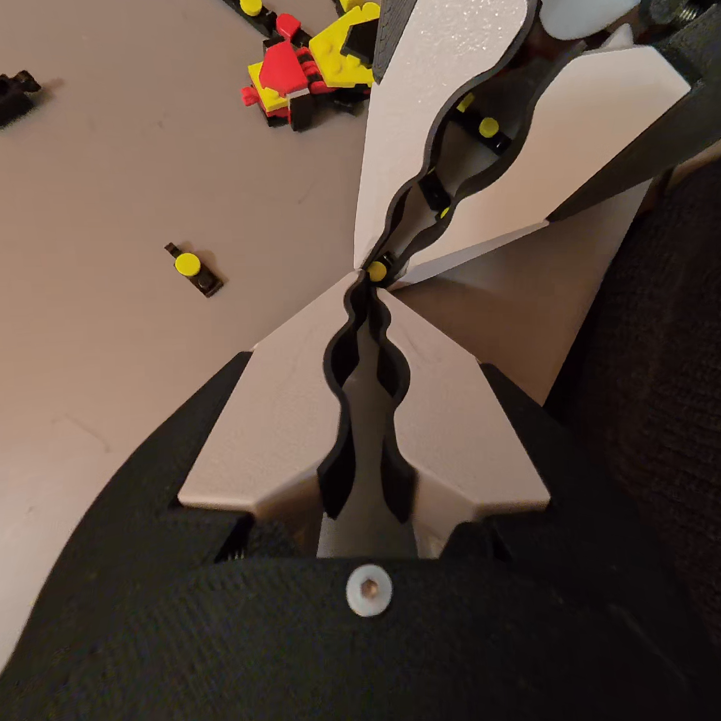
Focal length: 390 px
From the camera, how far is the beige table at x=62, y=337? Approximately 5.4 inches
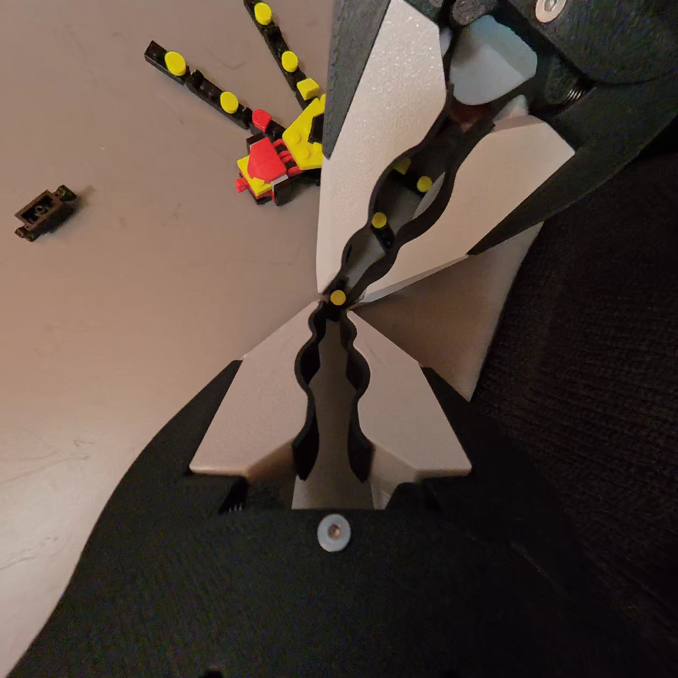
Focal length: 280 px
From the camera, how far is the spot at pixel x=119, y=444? Approximately 5.1 inches
